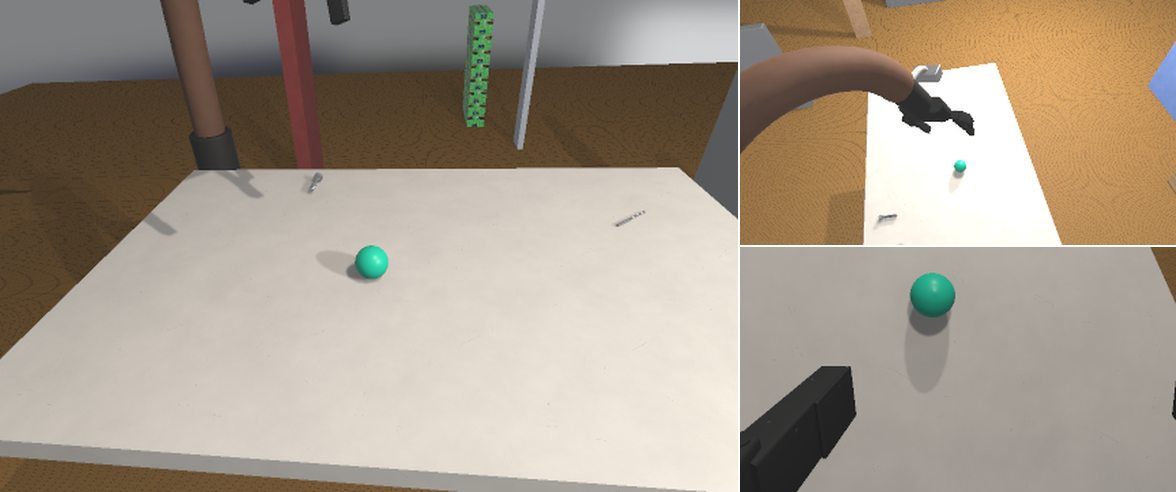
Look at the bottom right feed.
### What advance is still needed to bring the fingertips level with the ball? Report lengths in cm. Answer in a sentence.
Projected onto the approach axis, the distance from the fingertips to the ball comes to 23.8cm.

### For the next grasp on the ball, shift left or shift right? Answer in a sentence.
The ball is positioned to the gripper's left.

